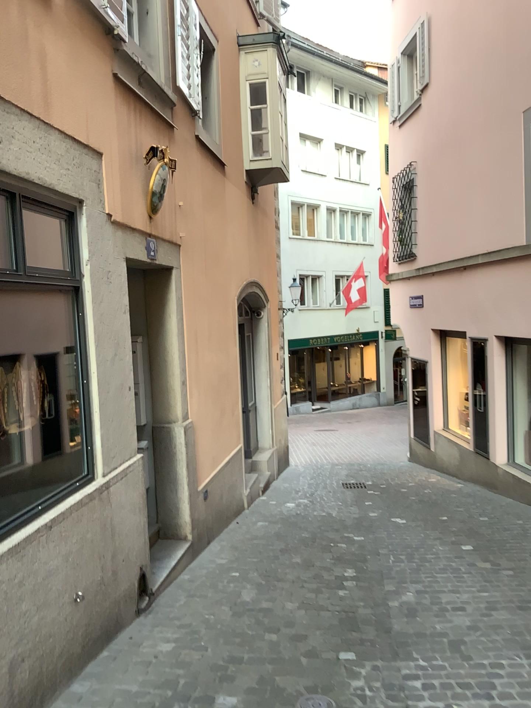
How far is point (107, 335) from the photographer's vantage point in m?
3.78

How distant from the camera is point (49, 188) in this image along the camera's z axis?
3.10 meters

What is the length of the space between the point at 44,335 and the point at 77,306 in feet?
0.97

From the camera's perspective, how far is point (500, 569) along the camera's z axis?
15.4ft

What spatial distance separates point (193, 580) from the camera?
15.3ft

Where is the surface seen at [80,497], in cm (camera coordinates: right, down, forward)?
(-101, 79, 320)

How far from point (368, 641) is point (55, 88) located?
3.62 meters

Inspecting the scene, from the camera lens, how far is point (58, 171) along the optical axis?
319cm

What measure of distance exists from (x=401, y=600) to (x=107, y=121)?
380 centimetres

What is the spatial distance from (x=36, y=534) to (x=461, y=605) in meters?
2.88

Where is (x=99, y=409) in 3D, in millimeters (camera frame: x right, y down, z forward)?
(-1030, 354, 3654)

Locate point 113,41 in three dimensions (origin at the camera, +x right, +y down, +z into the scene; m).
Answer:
(-1.01, -2.04, 3.89)

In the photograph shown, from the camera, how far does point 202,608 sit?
4121 millimetres

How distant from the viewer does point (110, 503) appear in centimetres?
364

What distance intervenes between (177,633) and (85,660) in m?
0.62

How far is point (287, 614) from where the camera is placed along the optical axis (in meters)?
3.99

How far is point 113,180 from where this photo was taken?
3879 mm
